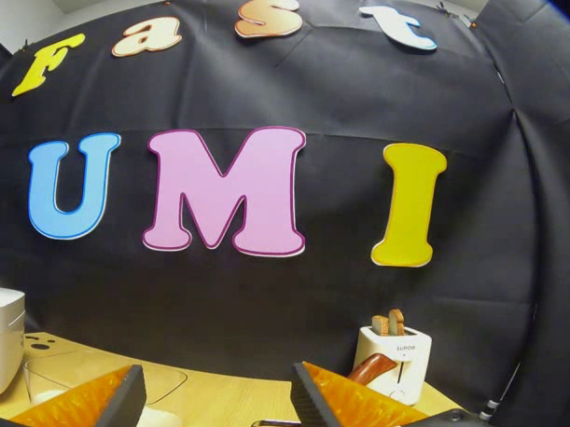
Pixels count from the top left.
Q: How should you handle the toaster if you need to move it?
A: Hold it steadily by its sides and keep it upright so the bread doesn't fall out.
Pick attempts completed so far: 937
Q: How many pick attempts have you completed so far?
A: I have completed 937 pick attempts so far.
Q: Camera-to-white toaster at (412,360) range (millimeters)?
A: The white toaster at (412,360) is at a depth of 450 mm.
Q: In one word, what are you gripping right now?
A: Nothing
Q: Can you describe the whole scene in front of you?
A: I see a light wooden tabletop with a white toaster holding slices of bread, a brown object in front of it, and part of a white object at the left edge. Behind the table hangs a black sheet with large colourful letters spelling 'Fast' and 'UMI'. The orange and black fingers of my gripper are at the bottom of the view.
